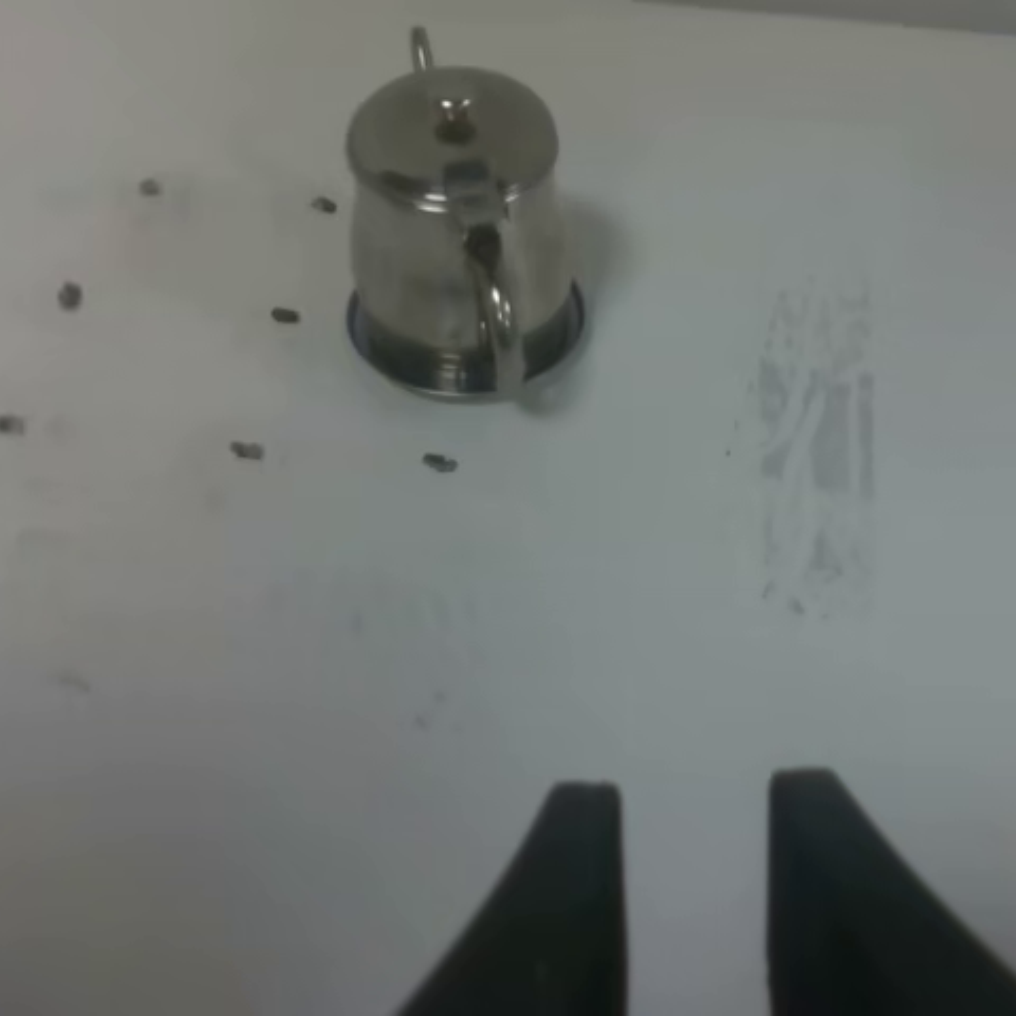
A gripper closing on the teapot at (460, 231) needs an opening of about 0.07 m.
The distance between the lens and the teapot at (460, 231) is 0.43 m.
